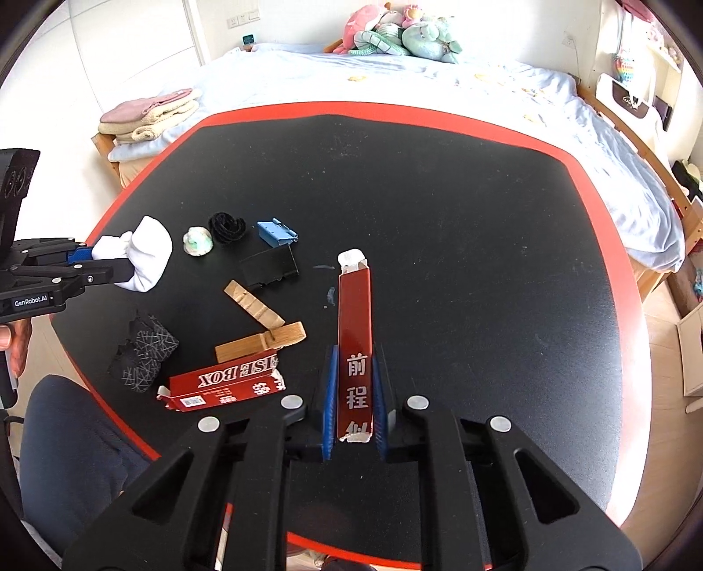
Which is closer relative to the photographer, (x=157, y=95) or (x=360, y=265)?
(x=360, y=265)

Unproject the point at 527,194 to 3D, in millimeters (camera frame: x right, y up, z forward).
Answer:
(191, 97, 236)

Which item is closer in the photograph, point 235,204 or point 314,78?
point 235,204

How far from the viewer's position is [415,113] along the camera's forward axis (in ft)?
1.136

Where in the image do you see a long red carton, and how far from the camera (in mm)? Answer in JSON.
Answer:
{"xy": [355, 333], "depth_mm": 121}

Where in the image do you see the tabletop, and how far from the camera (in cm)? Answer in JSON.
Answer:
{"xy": [462, 211], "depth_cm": 22.5}

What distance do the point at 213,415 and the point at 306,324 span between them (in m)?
0.091

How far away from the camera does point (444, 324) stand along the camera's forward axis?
0.170m

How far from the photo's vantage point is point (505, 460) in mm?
49

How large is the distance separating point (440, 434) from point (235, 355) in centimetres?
13.3

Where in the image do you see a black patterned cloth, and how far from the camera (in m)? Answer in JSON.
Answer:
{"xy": [143, 351], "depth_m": 0.148}

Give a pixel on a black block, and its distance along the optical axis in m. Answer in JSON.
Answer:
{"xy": [270, 265], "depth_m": 0.193}

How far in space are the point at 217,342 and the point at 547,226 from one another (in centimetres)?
30.6

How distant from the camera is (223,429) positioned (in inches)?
2.47

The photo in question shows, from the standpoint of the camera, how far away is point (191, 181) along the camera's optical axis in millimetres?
296

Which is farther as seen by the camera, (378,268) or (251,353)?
(378,268)

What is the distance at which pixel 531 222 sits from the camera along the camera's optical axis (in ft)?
0.703

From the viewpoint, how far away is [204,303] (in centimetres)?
19.4

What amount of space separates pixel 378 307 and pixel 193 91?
95.2cm

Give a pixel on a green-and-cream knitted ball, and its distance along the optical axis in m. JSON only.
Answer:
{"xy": [199, 240], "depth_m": 0.209}

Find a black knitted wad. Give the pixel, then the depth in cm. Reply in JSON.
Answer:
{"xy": [226, 226], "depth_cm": 21.4}

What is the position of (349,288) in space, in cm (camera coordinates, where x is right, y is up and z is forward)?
(-0.1, -0.2, 13.6)

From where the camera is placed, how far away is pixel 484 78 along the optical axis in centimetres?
71.4
